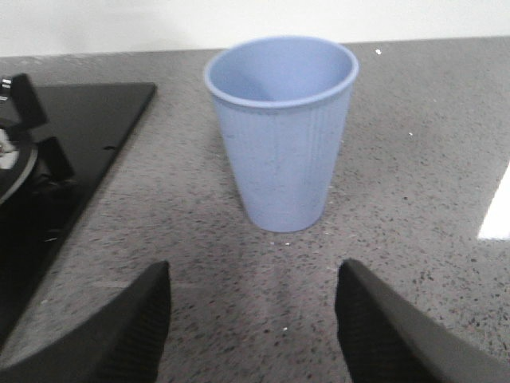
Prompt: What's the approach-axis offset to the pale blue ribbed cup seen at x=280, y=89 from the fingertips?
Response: 163 mm

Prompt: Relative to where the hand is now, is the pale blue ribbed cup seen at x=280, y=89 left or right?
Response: right

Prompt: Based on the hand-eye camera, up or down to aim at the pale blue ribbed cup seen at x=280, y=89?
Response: up

